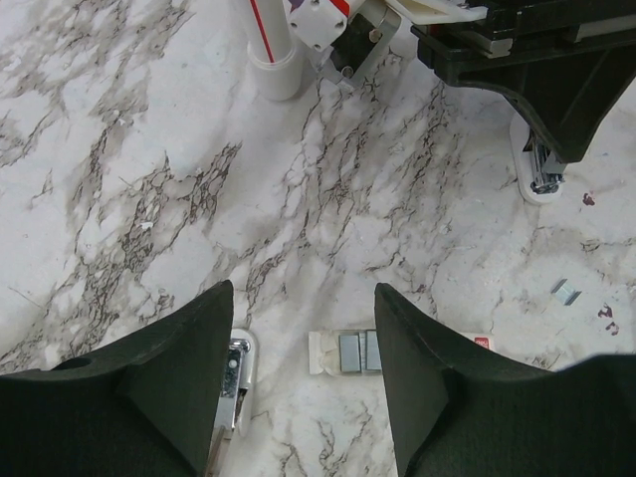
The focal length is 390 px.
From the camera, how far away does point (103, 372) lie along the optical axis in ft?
0.219

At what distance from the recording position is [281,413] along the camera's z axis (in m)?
0.262

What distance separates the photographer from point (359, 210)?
283 millimetres

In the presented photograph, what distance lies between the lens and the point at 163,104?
1.001 ft

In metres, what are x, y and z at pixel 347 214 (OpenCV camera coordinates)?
(0.022, -0.017, 0.283)

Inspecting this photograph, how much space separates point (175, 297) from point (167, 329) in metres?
0.193

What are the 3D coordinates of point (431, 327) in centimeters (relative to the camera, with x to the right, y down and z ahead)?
(2.9, 2.3, 9.9)

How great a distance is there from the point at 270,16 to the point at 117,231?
0.184 m

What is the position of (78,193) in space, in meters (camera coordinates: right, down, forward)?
(-0.182, -0.034, 0.296)

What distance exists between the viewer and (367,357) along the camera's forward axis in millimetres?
257

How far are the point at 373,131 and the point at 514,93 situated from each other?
0.114 metres

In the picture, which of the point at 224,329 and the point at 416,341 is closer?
the point at 416,341

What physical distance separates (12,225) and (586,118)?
0.394 m

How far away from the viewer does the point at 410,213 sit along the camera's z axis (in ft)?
0.922

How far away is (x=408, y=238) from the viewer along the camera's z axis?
27.8 cm

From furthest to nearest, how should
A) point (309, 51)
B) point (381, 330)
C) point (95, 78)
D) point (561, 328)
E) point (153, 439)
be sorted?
point (95, 78), point (561, 328), point (309, 51), point (381, 330), point (153, 439)

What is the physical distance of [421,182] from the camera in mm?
284

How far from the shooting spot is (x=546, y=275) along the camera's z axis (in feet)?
0.882

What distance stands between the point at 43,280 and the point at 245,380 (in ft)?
0.555

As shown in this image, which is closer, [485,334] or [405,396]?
[405,396]

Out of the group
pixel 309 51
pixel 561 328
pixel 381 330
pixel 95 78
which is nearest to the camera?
pixel 381 330

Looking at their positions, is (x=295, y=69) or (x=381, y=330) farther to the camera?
(x=295, y=69)
